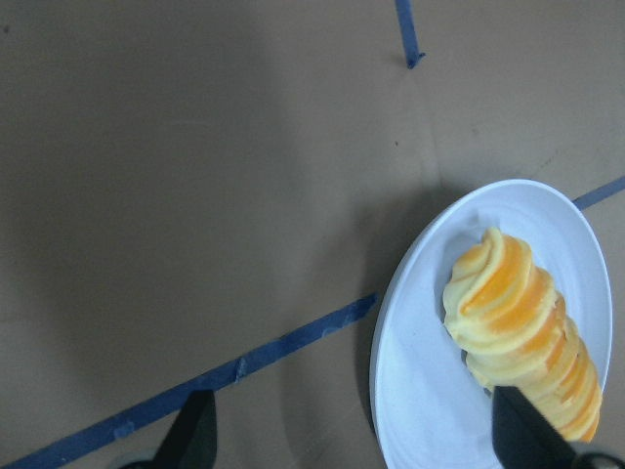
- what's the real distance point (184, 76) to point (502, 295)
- 18.0 cm
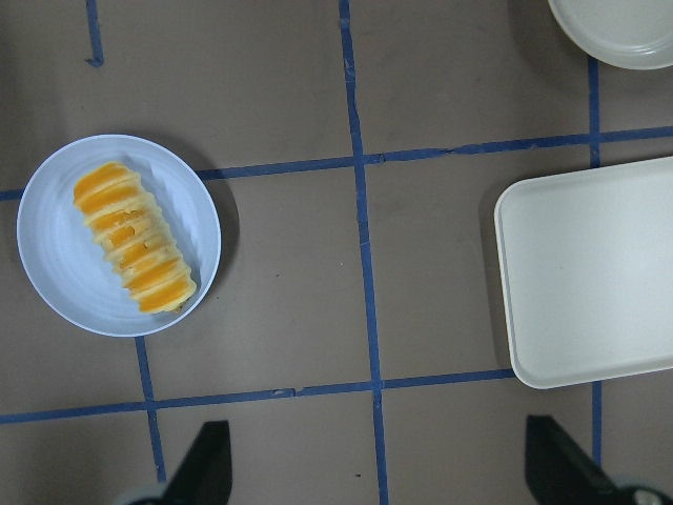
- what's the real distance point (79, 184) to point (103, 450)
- 29.5 cm
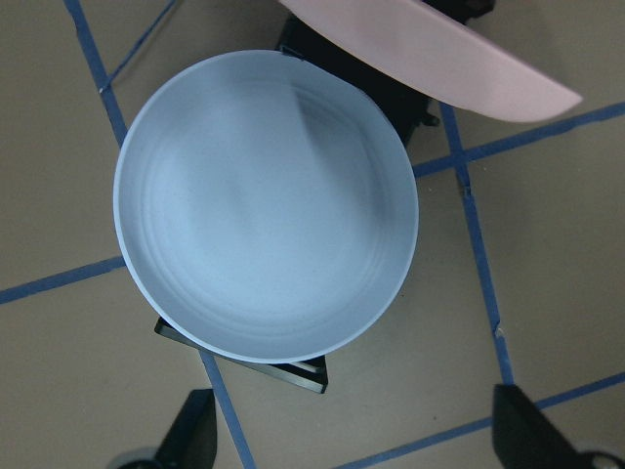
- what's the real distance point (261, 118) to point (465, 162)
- 16.6 cm
